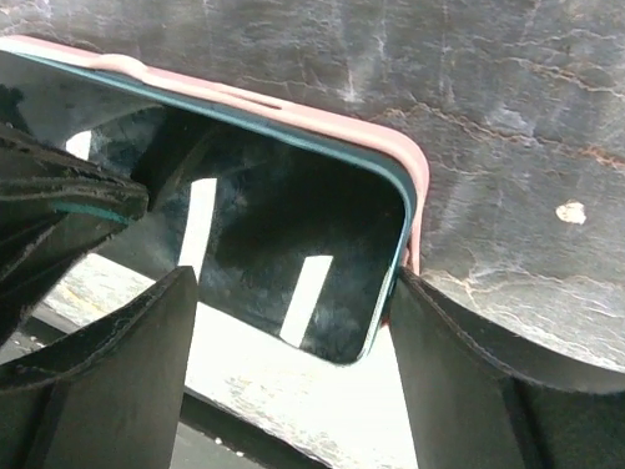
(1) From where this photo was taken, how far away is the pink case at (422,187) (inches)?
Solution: 5.0
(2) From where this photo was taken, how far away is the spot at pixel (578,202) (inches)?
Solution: 5.0
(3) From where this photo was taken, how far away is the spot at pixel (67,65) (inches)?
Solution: 5.6
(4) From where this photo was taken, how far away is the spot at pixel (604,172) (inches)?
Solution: 4.8
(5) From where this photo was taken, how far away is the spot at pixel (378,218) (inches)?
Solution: 5.0
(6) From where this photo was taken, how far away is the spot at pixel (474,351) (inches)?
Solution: 3.3
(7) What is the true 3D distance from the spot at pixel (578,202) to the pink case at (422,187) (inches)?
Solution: 1.6
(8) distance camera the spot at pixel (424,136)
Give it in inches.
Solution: 5.1
